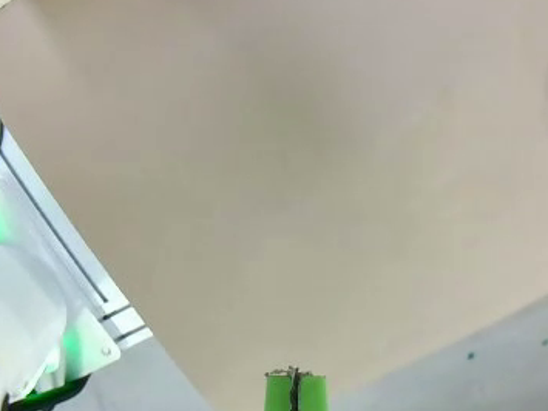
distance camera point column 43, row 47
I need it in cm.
Looks like 35.4 cm.
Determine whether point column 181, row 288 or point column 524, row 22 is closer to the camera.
Point column 524, row 22.
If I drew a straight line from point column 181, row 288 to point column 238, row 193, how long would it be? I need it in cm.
Around 8.6 cm, point to point.
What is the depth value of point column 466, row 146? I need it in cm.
The camera is 38.5 cm from point column 466, row 146.
